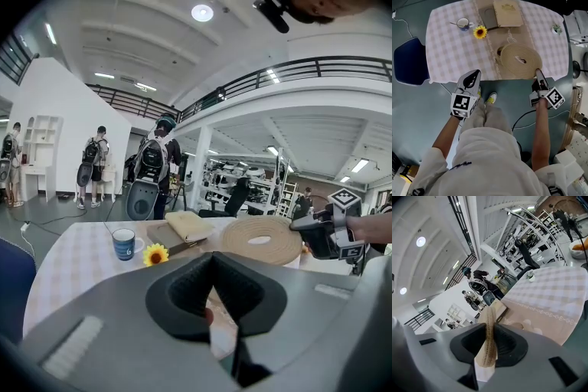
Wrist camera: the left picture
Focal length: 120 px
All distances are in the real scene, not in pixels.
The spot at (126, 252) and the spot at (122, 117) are 356 centimeters apart.
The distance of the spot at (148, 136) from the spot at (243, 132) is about 317 centimeters.
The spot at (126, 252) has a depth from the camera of 34 centimeters.
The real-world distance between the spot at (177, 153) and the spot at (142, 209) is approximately 77 centimeters.
